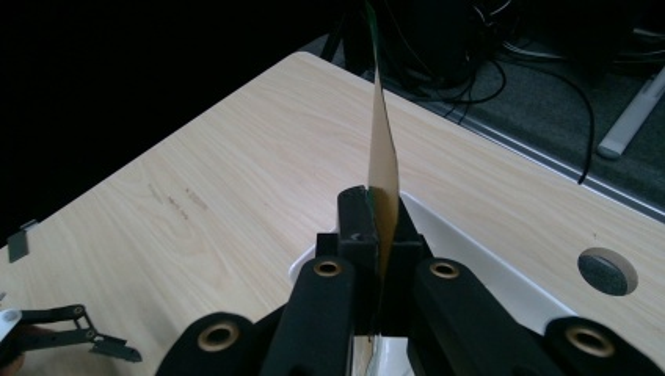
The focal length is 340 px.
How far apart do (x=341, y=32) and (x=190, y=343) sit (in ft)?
4.717

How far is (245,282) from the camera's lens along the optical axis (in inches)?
14.60

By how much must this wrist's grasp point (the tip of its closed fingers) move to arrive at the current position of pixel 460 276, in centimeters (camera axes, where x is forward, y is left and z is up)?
(-4.5, -1.7, -1.1)

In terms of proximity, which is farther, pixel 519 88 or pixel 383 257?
pixel 519 88

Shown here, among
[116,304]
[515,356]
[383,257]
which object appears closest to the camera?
[515,356]

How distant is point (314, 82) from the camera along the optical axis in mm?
552

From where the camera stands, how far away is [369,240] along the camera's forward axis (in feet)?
0.256

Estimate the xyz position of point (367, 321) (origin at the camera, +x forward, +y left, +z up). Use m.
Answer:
(0.080, -0.008, -0.032)

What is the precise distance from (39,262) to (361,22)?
1287 mm

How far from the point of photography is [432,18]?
1.235m

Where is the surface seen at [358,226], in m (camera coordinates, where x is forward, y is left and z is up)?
(0.084, -0.006, -0.010)

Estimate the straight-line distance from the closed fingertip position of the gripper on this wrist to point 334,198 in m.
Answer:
0.306

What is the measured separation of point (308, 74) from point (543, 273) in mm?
437

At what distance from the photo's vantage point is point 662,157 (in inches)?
44.05

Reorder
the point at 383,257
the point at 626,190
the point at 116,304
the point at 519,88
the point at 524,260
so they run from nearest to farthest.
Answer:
the point at 383,257, the point at 524,260, the point at 116,304, the point at 626,190, the point at 519,88

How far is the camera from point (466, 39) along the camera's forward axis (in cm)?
134.2

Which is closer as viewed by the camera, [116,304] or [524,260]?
[524,260]

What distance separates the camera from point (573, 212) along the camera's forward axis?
368 mm

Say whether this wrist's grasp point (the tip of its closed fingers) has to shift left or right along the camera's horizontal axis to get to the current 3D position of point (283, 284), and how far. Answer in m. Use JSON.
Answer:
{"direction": "left", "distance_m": 0.061}

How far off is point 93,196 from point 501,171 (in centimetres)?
54.1

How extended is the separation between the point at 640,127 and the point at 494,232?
1.258m

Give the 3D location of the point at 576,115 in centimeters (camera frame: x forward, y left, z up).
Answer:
(127.9, -92.3, 27.5)

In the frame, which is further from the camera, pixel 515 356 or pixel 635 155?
pixel 635 155

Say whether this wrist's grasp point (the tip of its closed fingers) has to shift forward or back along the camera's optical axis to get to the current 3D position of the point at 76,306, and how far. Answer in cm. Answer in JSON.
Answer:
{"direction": "forward", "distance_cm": 17.3}

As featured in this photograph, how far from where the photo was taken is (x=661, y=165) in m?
1.103

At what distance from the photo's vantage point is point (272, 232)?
40.2 cm

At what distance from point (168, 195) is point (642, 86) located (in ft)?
5.600
